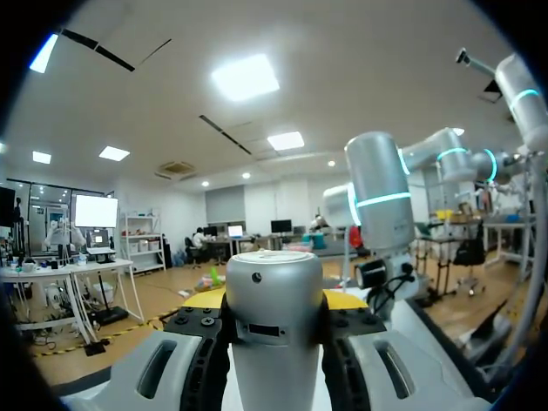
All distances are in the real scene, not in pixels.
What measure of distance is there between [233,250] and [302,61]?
5.029m

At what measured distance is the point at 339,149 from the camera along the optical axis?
384.9cm

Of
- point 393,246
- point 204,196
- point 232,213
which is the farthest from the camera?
point 204,196

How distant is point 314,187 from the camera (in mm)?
5050

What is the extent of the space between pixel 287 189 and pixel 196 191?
3.043m

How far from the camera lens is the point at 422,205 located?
3.995m

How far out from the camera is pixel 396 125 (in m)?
2.623

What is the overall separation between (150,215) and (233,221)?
248.6 centimetres

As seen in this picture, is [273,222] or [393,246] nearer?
[393,246]

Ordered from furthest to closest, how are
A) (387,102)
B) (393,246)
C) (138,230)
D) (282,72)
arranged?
(138,230) → (387,102) → (282,72) → (393,246)

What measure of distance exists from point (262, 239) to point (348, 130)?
3.493 m

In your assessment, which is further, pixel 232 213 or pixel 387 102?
pixel 232 213

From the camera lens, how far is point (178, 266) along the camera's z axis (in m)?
4.594

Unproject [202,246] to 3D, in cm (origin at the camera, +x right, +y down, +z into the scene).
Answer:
(-216.9, 123.8, 520.8)

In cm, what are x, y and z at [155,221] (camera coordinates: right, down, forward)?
(-337.4, 42.9, 447.0)

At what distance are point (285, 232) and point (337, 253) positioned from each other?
11.190ft

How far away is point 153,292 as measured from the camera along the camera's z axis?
2.464 metres

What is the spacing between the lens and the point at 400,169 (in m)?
0.243

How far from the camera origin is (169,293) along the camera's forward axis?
247.2cm

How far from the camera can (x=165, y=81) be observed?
4.782 ft

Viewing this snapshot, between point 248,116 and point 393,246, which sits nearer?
point 393,246

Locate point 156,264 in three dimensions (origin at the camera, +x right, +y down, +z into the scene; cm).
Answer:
(-318.5, 155.0, 406.9)

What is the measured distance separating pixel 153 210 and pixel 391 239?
549.1cm
